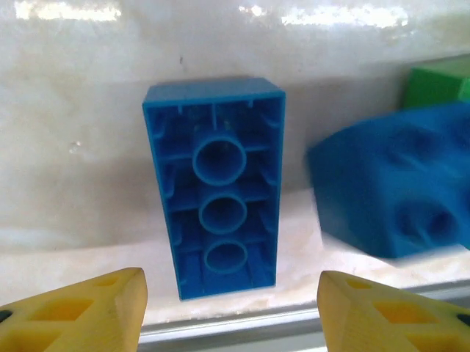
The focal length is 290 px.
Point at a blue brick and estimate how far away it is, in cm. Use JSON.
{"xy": [217, 191], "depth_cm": 8.1}
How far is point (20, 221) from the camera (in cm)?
9.6
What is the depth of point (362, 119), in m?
0.097
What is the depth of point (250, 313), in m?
0.139
